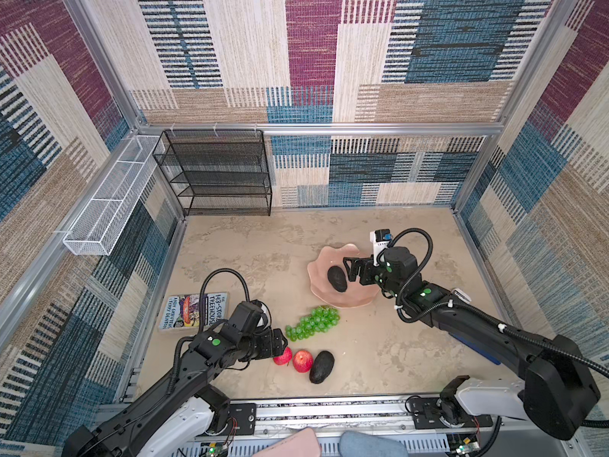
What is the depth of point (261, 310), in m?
0.666
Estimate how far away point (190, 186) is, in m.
1.141
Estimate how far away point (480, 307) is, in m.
0.947
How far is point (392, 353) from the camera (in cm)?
85.7
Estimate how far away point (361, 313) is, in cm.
92.1
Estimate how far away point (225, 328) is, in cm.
62.9
